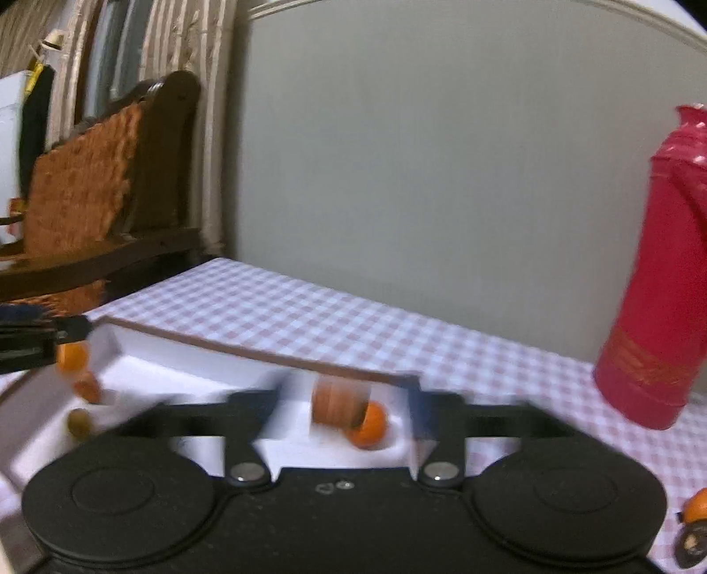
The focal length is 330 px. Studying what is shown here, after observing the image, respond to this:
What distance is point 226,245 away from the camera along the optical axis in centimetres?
70.2

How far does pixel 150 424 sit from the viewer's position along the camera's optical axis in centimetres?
7.2

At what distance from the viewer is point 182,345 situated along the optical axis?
0.283 meters

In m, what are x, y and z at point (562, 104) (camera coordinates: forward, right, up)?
(0.314, 0.293, 0.261)

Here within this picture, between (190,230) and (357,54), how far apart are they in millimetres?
453

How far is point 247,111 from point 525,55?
519 mm

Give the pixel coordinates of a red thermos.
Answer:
[663,283]

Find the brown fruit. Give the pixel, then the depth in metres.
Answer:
(338, 404), 0.123 metres

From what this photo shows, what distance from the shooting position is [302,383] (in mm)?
272

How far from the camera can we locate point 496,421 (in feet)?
0.254

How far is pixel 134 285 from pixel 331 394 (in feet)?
1.834

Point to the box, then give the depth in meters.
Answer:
(186, 371), 0.293 meters

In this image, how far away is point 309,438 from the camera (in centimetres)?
24.4

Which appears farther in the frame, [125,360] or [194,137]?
[194,137]

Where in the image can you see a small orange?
(371, 426)

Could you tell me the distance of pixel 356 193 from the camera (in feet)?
1.682

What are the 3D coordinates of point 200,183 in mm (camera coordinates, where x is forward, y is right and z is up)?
(606, -299, 236)

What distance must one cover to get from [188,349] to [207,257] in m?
0.426

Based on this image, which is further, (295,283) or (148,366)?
(295,283)

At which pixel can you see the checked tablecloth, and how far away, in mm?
(398,327), 433 mm

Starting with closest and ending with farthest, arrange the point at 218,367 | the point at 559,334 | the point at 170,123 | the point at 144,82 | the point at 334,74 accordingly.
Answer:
1. the point at 218,367
2. the point at 559,334
3. the point at 334,74
4. the point at 170,123
5. the point at 144,82

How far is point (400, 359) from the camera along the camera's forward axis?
1.201 ft
